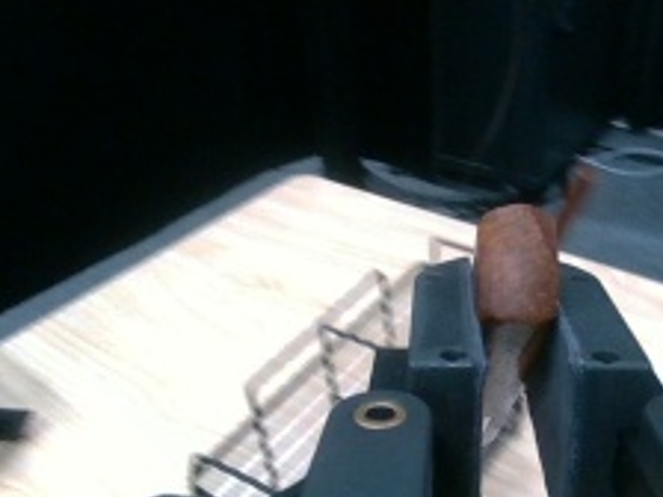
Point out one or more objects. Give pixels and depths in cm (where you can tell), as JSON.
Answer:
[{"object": "fork handle", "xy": [516, 258], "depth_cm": 8.9}, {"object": "wire rack", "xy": [306, 377]}]

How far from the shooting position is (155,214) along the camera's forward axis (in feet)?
4.105

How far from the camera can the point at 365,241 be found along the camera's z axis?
2.308ft

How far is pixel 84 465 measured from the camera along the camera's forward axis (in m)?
0.493

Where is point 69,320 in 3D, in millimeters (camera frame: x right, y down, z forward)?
(-243, 70, 651)

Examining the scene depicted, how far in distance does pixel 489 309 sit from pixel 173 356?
0.527 metres

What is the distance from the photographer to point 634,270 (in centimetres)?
155.8

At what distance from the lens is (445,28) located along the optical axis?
1.767 meters

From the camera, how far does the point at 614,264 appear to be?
62.78 inches

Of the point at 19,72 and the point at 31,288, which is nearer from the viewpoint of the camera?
the point at 19,72

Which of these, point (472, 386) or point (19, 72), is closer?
point (472, 386)

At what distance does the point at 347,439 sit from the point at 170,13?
121.5 centimetres

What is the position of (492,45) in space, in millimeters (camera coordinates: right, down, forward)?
(434, -543, 1709)

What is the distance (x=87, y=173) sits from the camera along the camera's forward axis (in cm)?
112.7

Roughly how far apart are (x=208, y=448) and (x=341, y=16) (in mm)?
1144

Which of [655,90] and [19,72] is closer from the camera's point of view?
[19,72]

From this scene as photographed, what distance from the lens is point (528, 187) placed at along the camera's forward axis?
1849 millimetres

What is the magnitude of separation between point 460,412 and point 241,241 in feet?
2.208
